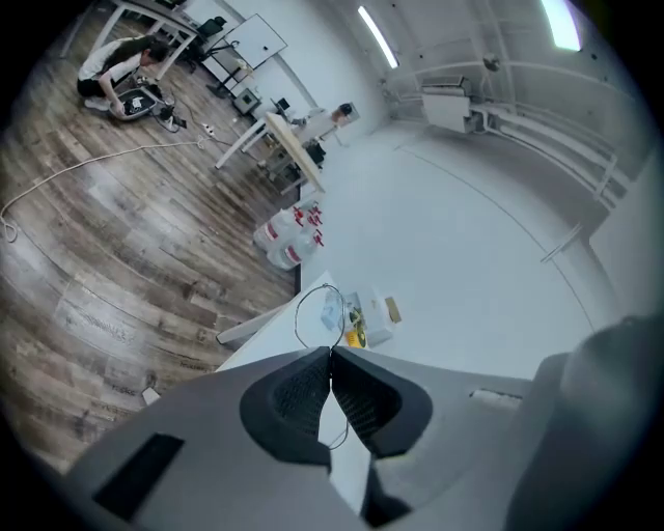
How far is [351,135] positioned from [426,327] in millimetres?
4737

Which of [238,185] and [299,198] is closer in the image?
[238,185]

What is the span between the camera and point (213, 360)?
67.1cm

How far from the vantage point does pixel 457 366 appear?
0.689 m

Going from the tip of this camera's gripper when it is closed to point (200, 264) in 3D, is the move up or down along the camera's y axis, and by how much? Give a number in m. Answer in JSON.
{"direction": "up", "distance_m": 0.068}

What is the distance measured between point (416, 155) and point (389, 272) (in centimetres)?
206.5

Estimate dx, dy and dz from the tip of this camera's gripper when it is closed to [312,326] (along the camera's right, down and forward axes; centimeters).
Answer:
(-4.9, 8.5, 24.3)

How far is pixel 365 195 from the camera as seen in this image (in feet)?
6.529

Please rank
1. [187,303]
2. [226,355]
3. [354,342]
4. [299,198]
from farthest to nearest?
[299,198], [226,355], [187,303], [354,342]

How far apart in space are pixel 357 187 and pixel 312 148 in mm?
2277

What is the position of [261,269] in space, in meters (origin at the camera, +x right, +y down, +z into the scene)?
(-0.623, 0.018, 1.363)

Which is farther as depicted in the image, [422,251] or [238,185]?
[238,185]

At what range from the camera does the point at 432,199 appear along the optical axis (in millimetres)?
1392

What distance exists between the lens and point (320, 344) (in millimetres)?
344

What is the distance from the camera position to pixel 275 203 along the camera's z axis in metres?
2.158

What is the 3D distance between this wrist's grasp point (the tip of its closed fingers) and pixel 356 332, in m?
0.397

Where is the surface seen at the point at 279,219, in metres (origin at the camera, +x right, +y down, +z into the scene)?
(-0.460, -0.436, 1.354)

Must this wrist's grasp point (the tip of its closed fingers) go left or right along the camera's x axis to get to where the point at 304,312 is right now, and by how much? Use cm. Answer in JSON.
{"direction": "left", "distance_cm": 6.7}

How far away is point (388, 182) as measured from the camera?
6.235ft

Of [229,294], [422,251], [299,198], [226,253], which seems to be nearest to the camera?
[229,294]

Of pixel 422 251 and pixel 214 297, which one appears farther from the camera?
pixel 422 251

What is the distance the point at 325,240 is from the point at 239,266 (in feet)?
3.507

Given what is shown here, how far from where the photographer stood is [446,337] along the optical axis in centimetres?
80.9

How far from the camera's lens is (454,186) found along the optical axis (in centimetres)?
131.2

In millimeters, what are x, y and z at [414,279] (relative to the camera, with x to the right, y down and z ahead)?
(649, 95, 1119)

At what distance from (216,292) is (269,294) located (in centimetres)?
48.3

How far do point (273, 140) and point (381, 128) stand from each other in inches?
112.21
